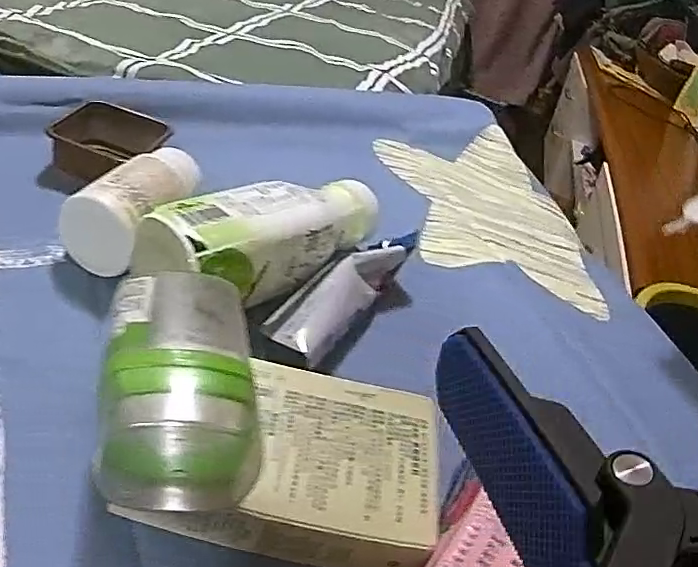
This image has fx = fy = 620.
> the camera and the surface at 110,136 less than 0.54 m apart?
Yes.
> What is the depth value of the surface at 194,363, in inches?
Roughly 6.9 in from the viewpoint.
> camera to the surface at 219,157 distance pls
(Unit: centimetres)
It's about 41.9 cm away.
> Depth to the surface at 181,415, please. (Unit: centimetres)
Around 16.3 cm.
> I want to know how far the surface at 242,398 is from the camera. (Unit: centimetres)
That's 17.4 cm.
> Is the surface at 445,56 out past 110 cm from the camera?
Yes.
